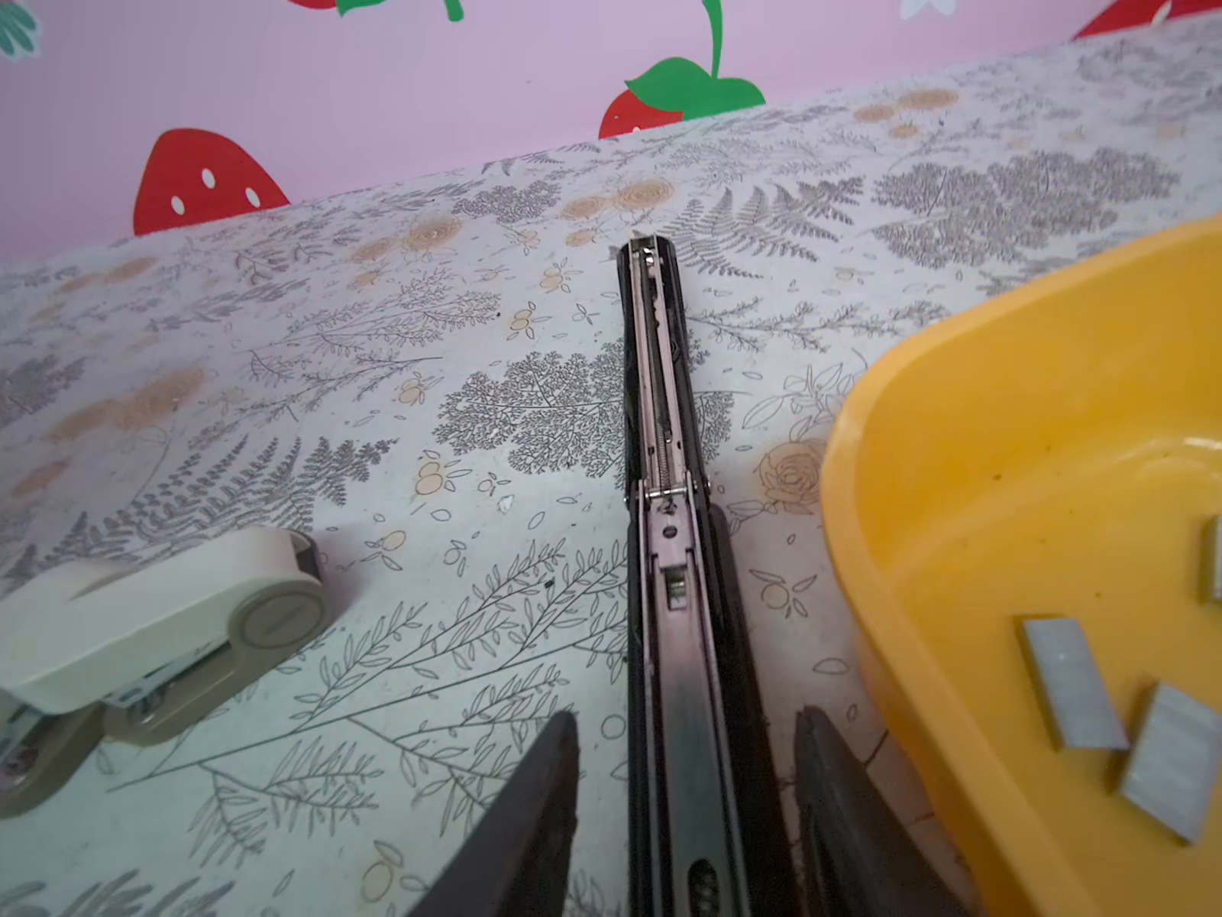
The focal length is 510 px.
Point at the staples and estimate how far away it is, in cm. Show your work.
Position in the image: (1075, 682)
Edges: (1043, 698), (1101, 674)
Size in the image = √((1101 - 1043)² + (698 - 674)²) = 63 px
Real size ≈ 1.4 cm
Depth = focal length × real size / size in the image = 510 × 1.4 / 63 = 11.3 cm
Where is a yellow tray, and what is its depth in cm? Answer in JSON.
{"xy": [955, 380], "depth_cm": 11.8}
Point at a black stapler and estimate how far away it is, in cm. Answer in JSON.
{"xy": [678, 594], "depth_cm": 13.0}
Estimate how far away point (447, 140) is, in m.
0.44
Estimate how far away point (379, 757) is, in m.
0.14
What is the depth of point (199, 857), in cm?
13.1
